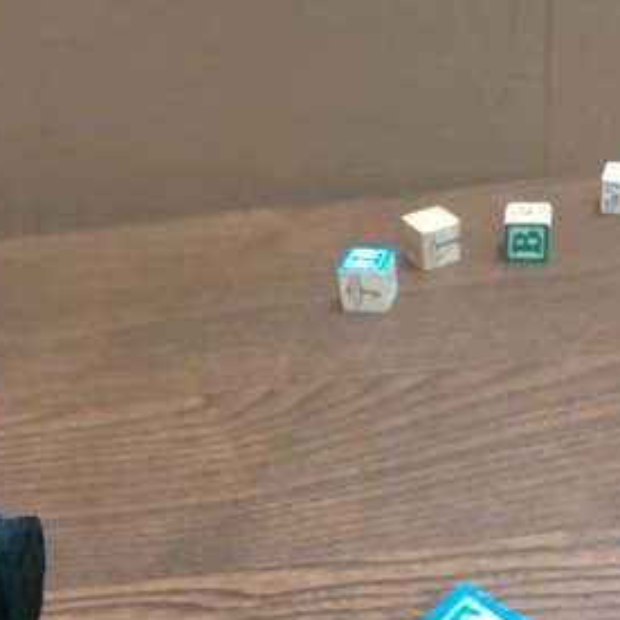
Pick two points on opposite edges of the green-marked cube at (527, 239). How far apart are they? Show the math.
Actual size ≈ 4.0 cm
Edges: (527, 203), (527, 261)
Size in pixels = 261 - 203 = 58 px
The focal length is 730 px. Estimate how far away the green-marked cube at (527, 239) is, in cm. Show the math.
Distance from the camera = focal length · actual size / size in pixels = 730 · 4.0 / 58 = 50.3 cm
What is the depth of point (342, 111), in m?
0.61
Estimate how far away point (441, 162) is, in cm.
62.6
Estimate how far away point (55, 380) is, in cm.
43.5
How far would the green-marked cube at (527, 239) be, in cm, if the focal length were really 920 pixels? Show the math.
Distance from the camera = focal length · actual size / size in pixels = 920 · 4.0 / 58 = 63.4 cm
